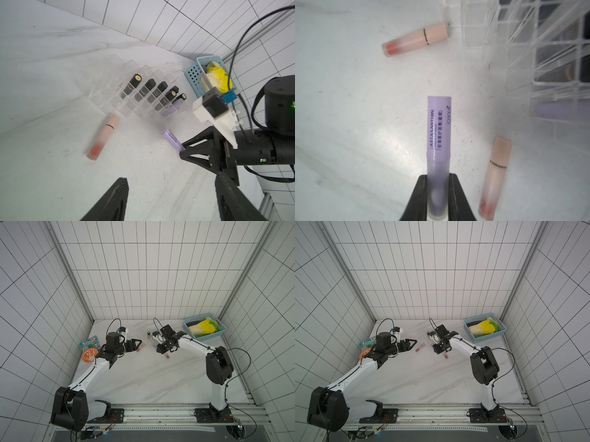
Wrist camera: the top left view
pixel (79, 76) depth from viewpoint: 294mm
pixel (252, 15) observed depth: 468mm
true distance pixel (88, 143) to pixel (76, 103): 81mm
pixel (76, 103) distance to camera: 270mm
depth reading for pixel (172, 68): 506mm
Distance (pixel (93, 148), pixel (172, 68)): 405mm
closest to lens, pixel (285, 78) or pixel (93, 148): Pixel (285, 78)
